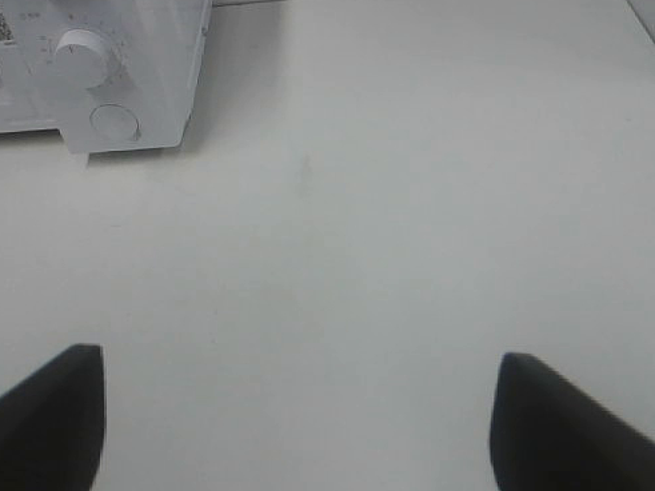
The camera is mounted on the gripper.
- Checking: how far is the point at x=584, y=104 from my camera right now?
(A) 53.2 centimeters
(B) 27.4 centimeters
(C) 103.0 centimeters
- (A) 53.2 centimeters
- Give the depth of the point at x=338, y=219 relative to the camera.
(A) 83.3 centimeters
(B) 47.9 centimeters
(C) 145.1 centimeters
- (B) 47.9 centimeters
- Depth-wise, which is further back, the point at x=607, y=370 or the point at x=78, y=294?
(A) the point at x=78, y=294
(B) the point at x=607, y=370
- (A) the point at x=78, y=294
- How far is the point at x=646, y=274 from me, looking through this camera?
(A) 42.4 centimeters
(B) 29.0 centimeters
(C) 62.0 centimeters
- (A) 42.4 centimeters
- What's the depth of the point at x=184, y=424 in this frame?
(A) 38.7 centimeters
(B) 81.8 centimeters
- (A) 38.7 centimeters
- How far do you reckon the point at x=184, y=424 is from the point at x=646, y=274?
(A) 29.4 centimeters
(B) 10.2 centimeters
(C) 50.1 centimeters
(D) 17.3 centimeters
- (A) 29.4 centimeters
- Estimate depth: the point at x=547, y=159.
(A) 73.1 centimeters
(B) 49.7 centimeters
- (B) 49.7 centimeters
- Judging from the image, how far is the point at x=547, y=159 from the point at x=584, y=104?
(A) 28.6 centimeters
(B) 18.0 centimeters
(C) 7.1 centimeters
(D) 11.3 centimeters
- (C) 7.1 centimeters
